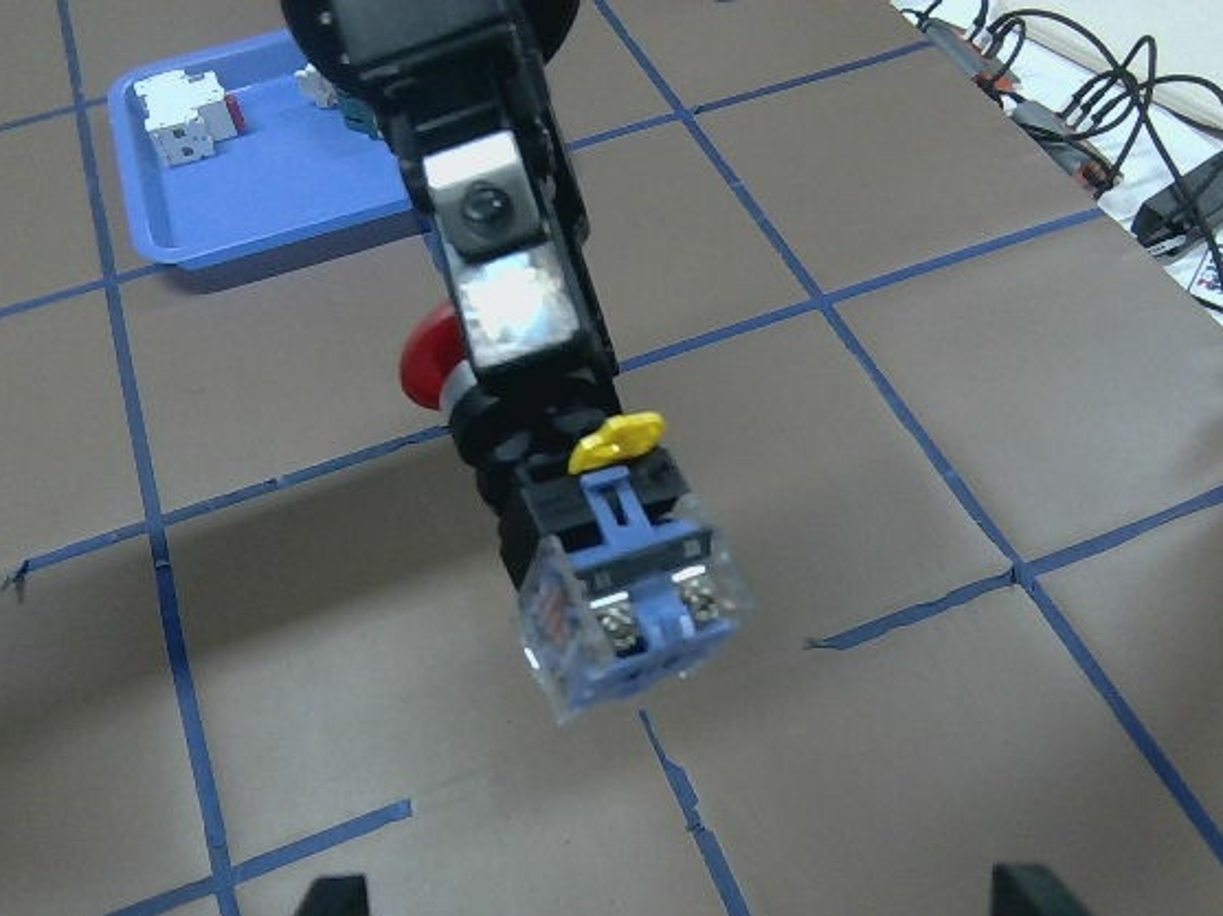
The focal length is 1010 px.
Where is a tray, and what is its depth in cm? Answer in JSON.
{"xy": [299, 176], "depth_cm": 82.8}
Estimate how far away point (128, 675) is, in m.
0.591
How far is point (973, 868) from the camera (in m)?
0.509
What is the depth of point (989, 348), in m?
0.695
